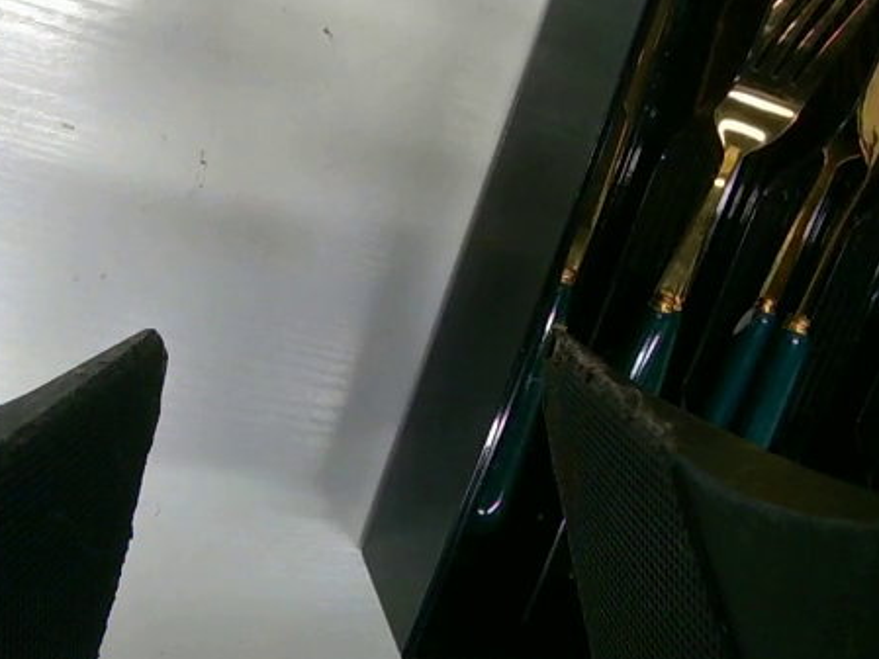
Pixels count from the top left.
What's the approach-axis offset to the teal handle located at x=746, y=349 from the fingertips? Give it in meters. 0.06 m
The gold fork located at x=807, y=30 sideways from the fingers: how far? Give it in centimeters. 12 cm to the right
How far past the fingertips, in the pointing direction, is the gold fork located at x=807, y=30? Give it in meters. 0.10 m
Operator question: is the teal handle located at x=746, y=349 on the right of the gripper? Yes
